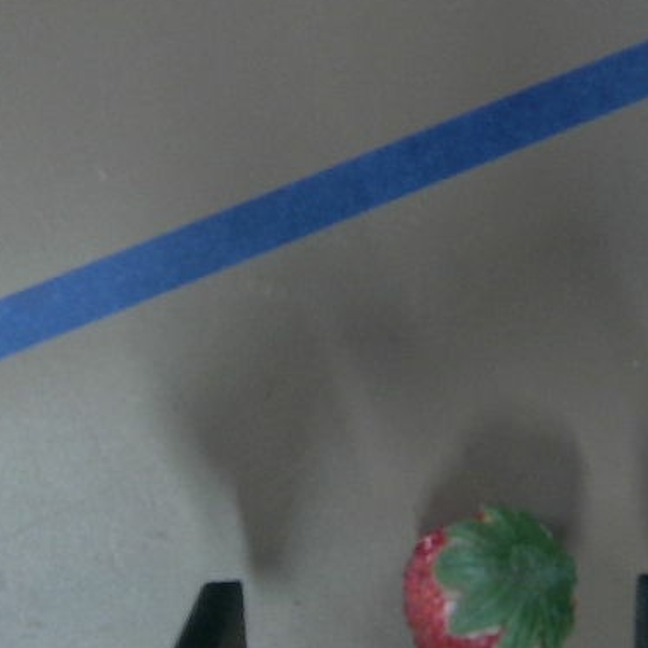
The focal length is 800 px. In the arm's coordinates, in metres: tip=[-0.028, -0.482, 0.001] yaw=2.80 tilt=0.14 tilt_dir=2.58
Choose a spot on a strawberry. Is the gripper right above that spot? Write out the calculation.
Strawberry: pixel (490, 578)
Spot straight below the gripper: (437, 609)
Error right in the image ≈ 0.006 m
Error up in the image ≈ 0.016 m
Image right, in the arm's axes = (cos(yaw), sin(yaw)) = (cos(2.80), sin(2.80)) = (-0.942, 0.335)
Image up, in the arm's axes = (-sin(yaw), cos(yaw)) = (-0.335, -0.942)
Move = error right × image right + error up × image up = 0.006 × (-0.942, 0.335) + 0.016 × (-0.335, -0.942) = (-0.011, -0.013) m
Goal = tip + move = (-0.028, -0.482) + (-0.011, -0.013) = (-0.039, -0.495) m
Distance to move = √((-0.011)² + (-0.013)²) = 0.017 m
Lined up (within 0.02 m)? 0.017 < 0.02, so yes
